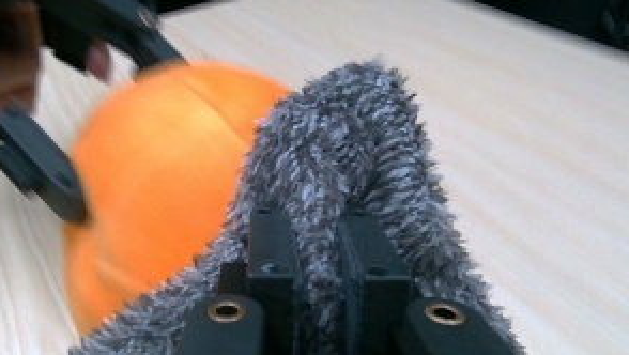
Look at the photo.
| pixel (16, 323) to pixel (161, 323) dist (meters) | 0.193 |
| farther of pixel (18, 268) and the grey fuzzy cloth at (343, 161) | pixel (18, 268) |
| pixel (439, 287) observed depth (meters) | 0.095 |
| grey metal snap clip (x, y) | No grey metal snap clip in this image |
